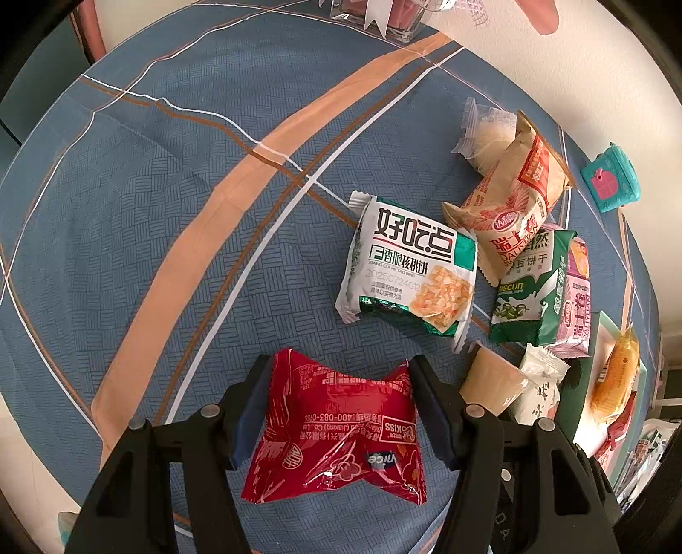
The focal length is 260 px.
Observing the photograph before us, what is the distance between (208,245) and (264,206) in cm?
3.6

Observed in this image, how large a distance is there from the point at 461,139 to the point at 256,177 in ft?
0.461

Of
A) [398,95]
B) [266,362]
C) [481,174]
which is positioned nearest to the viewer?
[266,362]

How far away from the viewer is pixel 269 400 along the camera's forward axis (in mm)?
94

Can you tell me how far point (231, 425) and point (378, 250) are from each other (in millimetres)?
89

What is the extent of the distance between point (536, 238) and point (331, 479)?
0.561 feet

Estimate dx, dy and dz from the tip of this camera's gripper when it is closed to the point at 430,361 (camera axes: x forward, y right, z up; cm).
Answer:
(0.2, 5.0, -0.3)

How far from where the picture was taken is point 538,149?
3.78 inches

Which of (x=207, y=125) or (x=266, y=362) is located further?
(x=207, y=125)

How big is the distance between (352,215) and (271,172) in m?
0.053

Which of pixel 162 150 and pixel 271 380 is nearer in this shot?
pixel 271 380

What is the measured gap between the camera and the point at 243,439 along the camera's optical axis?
6.7 cm

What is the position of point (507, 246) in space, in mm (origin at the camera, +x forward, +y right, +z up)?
(125, 95, 26)

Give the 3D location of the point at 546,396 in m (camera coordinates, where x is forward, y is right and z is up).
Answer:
(0.126, 0.141, -0.071)

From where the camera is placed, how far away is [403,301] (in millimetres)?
111

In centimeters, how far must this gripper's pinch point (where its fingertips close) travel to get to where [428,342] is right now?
4.9

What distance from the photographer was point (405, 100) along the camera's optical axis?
6.51 inches

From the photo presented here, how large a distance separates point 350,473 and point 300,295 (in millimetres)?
83

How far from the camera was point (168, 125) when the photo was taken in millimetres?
126

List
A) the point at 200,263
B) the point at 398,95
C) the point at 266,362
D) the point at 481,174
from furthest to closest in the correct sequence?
the point at 398,95, the point at 481,174, the point at 200,263, the point at 266,362

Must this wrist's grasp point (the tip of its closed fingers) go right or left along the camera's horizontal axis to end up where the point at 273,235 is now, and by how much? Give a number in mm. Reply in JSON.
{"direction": "left", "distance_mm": 33}

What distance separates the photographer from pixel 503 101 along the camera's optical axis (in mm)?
200

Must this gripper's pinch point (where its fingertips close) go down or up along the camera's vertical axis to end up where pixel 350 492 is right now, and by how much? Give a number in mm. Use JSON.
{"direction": "down", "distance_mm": 74}

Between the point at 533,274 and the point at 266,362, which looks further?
the point at 533,274

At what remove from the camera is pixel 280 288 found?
0.409 feet

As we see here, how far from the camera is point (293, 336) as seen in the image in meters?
0.122

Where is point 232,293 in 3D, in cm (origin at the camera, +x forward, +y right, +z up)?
(12.0, -5.2, 0.0)
